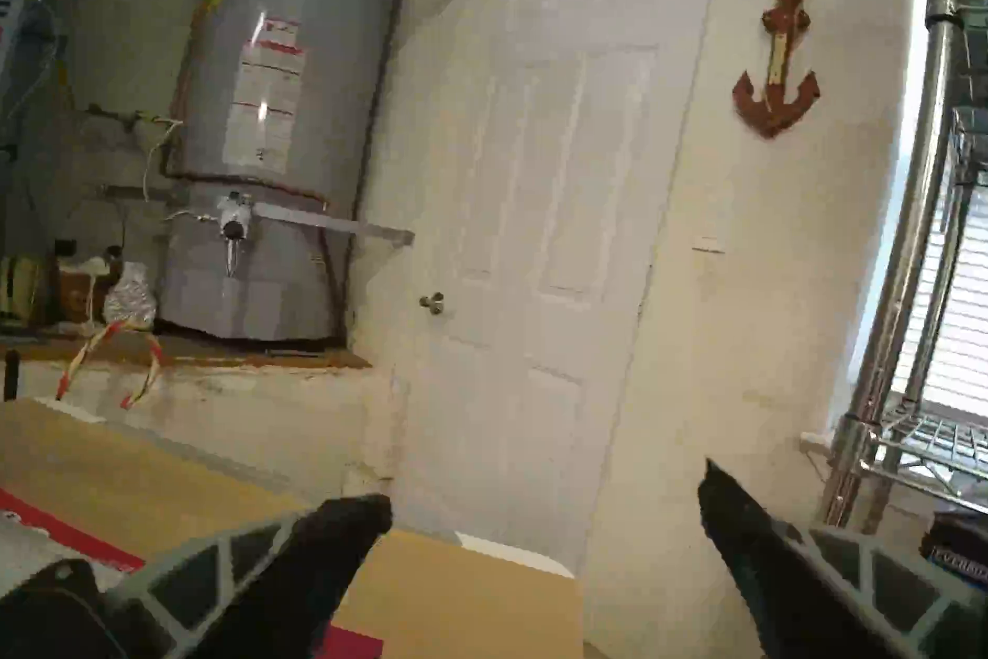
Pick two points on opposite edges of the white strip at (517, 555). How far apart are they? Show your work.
True span: about 10.5 cm
Edge pixels: (459, 539), (567, 570)
Apparent span = sqrt((567 - 459)^2 + (570 - 539)^2) = 112 px
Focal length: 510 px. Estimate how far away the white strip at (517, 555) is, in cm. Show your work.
Depth = focal length * true span / apparent span = 510 * 10.5 / 112 = 47.8 cm
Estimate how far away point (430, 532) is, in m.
0.47
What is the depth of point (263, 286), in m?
1.52
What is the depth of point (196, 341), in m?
1.50
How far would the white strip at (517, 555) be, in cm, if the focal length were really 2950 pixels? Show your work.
Depth = focal length * true span / apparent span = 2950 * 10.5 / 112 = 276.6 cm
